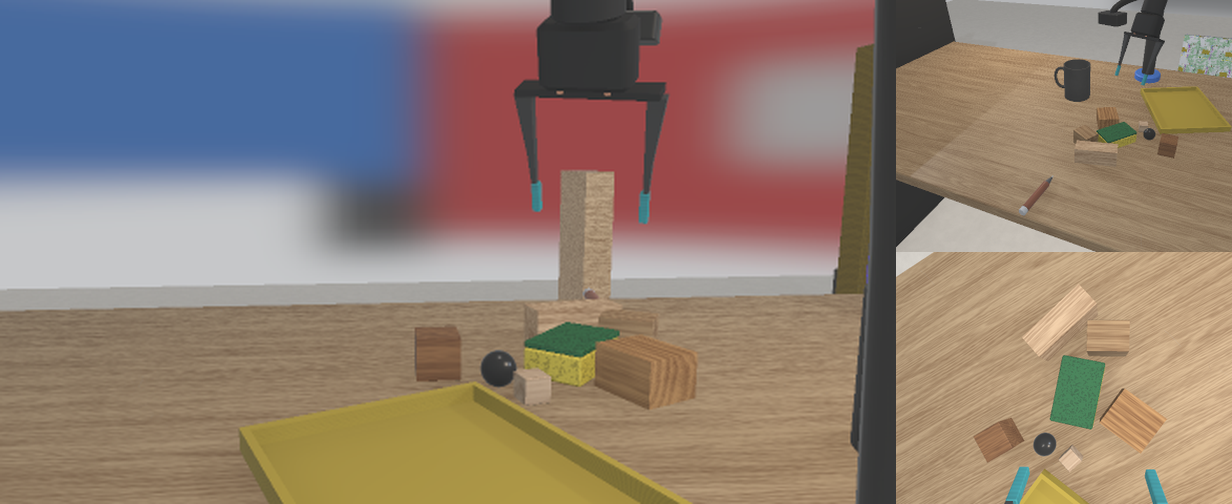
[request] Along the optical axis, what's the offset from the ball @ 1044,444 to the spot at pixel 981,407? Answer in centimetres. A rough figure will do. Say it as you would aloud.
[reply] five centimetres
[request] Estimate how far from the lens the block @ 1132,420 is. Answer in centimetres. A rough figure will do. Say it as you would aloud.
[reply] twenty-four centimetres
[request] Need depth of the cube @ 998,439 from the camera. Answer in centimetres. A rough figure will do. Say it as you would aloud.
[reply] twenty-seven centimetres
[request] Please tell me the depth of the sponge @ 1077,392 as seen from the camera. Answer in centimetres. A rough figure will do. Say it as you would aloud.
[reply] twenty-six centimetres
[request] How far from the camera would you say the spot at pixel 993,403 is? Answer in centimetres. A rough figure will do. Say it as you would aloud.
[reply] thirty-two centimetres
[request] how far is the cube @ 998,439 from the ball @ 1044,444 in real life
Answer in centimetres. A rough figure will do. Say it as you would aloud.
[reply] six centimetres
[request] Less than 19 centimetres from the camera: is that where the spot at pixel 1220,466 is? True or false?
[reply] false
